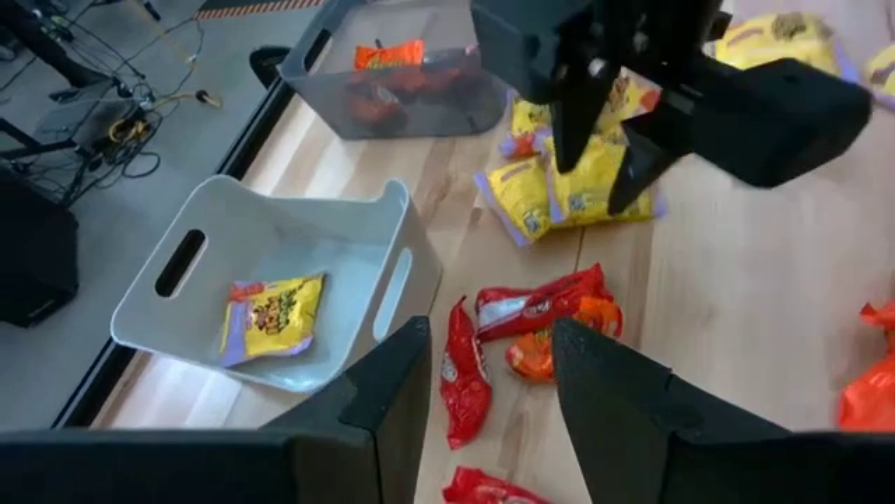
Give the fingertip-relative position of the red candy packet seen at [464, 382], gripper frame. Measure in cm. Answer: 0.3 centimetres left, then 10.5 centimetres down, then 12.8 centimetres forward
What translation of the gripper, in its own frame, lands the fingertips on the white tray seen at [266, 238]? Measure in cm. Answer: 17.1 centimetres left, then 6.4 centimetres down, then 27.4 centimetres forward
